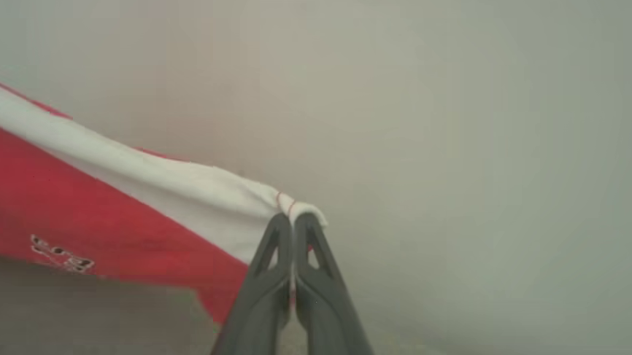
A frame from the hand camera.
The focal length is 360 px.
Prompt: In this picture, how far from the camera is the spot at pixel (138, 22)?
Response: 0.350 meters

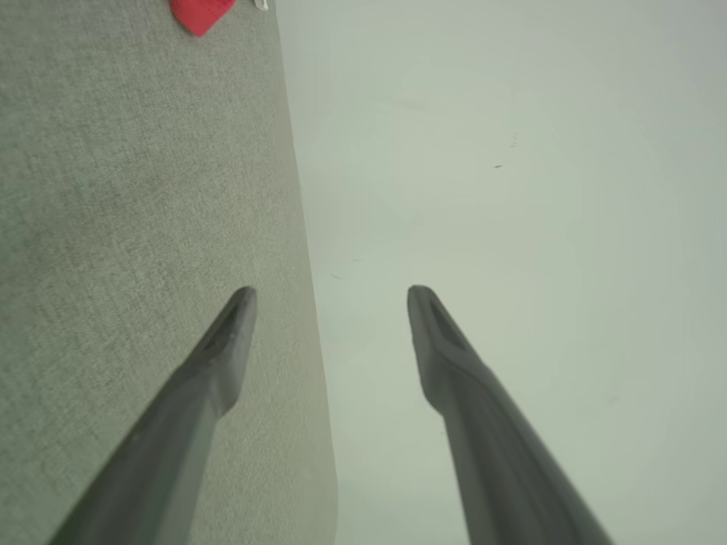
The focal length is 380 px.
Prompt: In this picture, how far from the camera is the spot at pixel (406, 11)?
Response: 0.483 meters

